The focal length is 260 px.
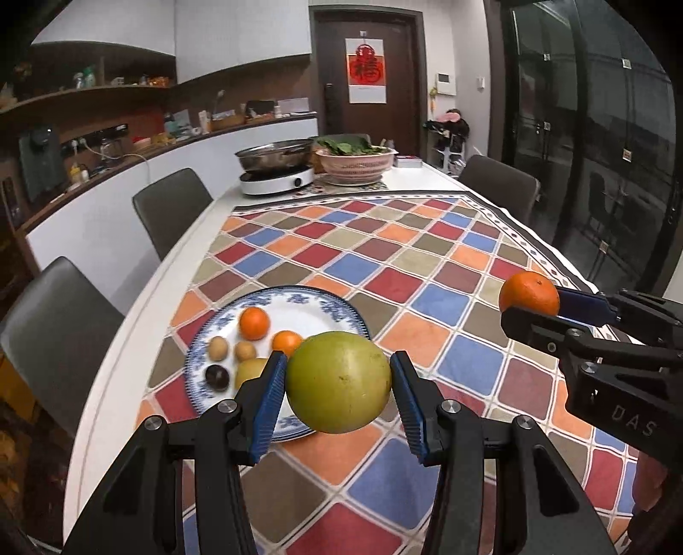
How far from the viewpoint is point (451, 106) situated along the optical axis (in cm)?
175.8

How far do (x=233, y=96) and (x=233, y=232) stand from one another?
1.83 metres

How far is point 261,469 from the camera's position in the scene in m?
0.18

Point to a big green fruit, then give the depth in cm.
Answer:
[338, 381], 10.3 cm

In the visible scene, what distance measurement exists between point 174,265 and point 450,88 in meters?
2.46

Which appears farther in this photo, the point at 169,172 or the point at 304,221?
the point at 169,172

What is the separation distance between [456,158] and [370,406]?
7.498 feet

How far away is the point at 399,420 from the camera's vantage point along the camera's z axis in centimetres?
21.9

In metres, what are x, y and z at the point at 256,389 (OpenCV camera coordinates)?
(-0.031, 0.037, 0.091)

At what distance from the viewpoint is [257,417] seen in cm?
7.7

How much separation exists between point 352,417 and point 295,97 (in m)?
2.24

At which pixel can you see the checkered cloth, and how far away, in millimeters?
(384,273), 399 millimeters

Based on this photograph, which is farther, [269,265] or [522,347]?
[269,265]

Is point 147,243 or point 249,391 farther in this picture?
point 147,243

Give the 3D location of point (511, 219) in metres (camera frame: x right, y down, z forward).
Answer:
(0.454, -0.188, 0.564)

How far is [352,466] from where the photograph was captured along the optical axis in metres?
0.19

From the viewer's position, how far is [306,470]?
185 millimetres

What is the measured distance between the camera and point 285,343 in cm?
26.8

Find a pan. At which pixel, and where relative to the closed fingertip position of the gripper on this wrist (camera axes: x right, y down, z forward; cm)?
[275,156], offset (-18.0, -42.2, 54.2)

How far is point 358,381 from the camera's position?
0.10 meters
